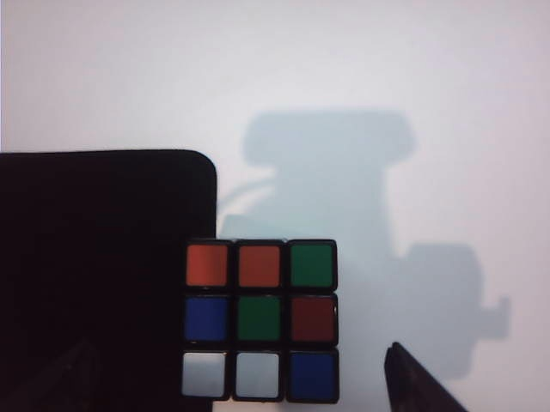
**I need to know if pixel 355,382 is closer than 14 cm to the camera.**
nope

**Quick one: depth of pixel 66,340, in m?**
0.196 m

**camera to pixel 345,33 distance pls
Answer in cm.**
20.6 cm

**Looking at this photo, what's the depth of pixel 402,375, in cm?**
8.3 cm

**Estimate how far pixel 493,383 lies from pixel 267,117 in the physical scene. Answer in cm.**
17.1 cm

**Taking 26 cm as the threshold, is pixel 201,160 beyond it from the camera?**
nope

